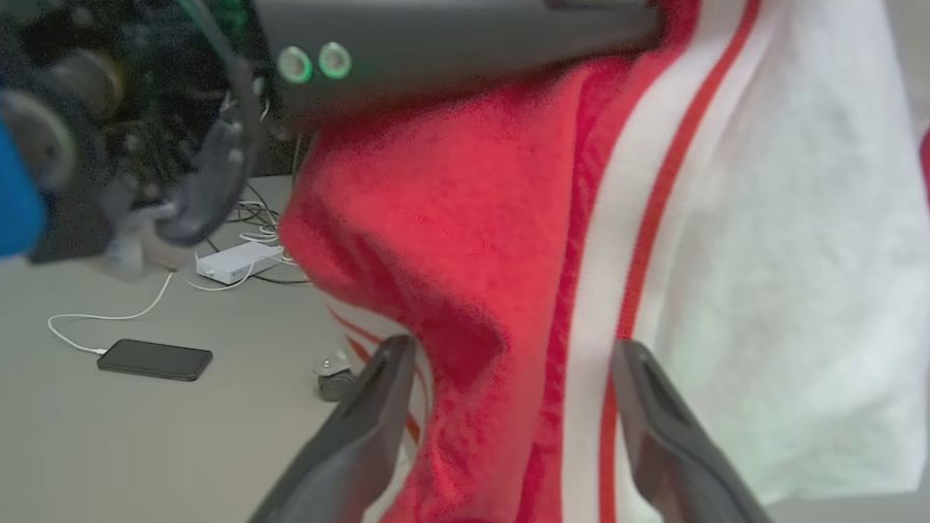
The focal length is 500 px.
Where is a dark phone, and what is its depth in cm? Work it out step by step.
Pixel: (135, 357)
Opposite edges: (105, 353), (205, 367)
Size in the image = sqrt((205 - 105)^2 + (367 - 353)^2) = 101 px
Physical size ≈ 17.7 cm
Distance from the camera = focal length * physical size / size in the image = 500 * 17.7 / 101 = 87.6 cm
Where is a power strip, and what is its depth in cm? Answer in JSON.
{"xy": [245, 259], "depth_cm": 121.9}
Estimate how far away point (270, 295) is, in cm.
115.1
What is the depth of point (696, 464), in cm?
7.6
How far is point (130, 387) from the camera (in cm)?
80.9
